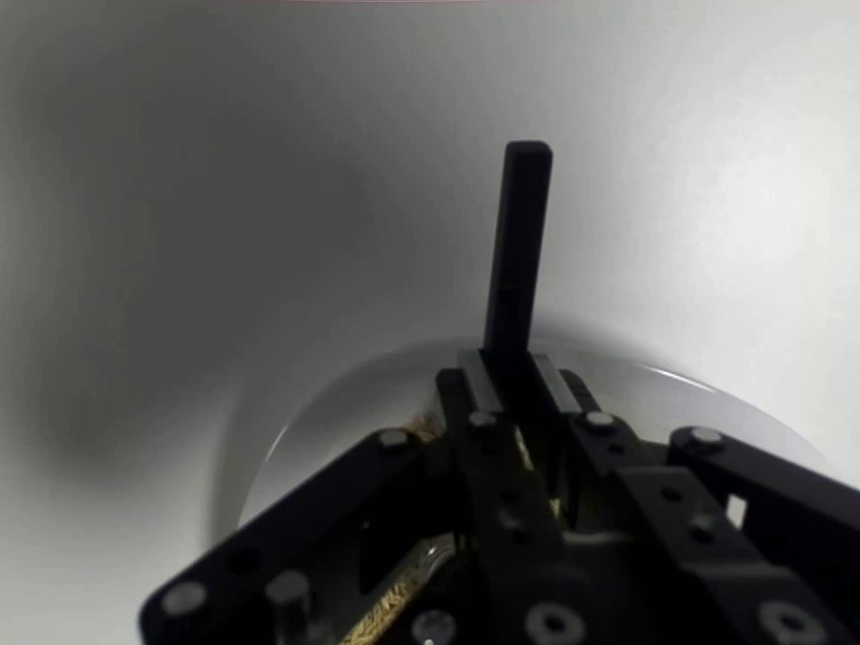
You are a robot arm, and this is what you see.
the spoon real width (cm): 1.1
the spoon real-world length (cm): 5.5
